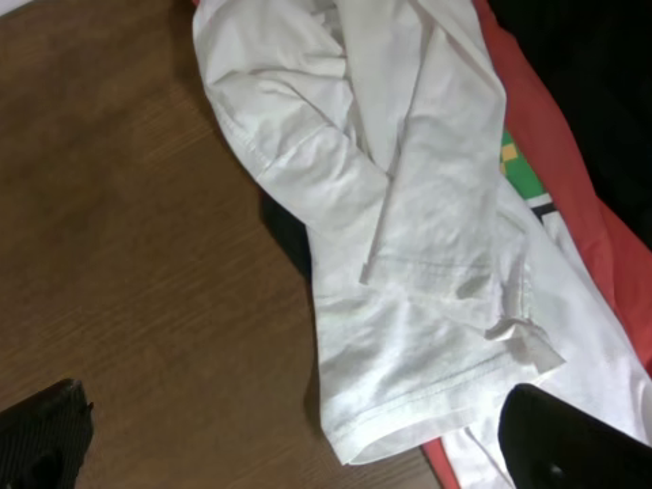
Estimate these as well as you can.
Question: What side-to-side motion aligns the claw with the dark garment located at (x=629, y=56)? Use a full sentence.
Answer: The TCP must translate sideways to align with the dark garment located at (x=629, y=56), by 0.232 m to the right.

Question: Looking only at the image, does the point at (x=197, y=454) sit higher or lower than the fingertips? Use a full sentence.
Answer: In the image, the point at (x=197, y=454) appears lower than the fingertips.

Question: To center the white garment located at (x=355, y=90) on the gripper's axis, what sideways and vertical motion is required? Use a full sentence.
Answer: The sideways and vertical offset from the gripper's axis to the white garment located at (x=355, y=90) is 0.035 m to the right and 0.044 m up.

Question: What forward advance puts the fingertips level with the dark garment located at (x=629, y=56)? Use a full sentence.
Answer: Counting only the direction the gripper points, the dark garment located at (x=629, y=56) is ahead of the jaw tips by 0.261 m.

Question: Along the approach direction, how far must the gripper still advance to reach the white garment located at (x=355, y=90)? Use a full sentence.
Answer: In the gripper's forward direction, the gap from the tips to the white garment located at (x=355, y=90) measures 0.211 m.

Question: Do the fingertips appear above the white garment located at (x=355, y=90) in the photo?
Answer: No.

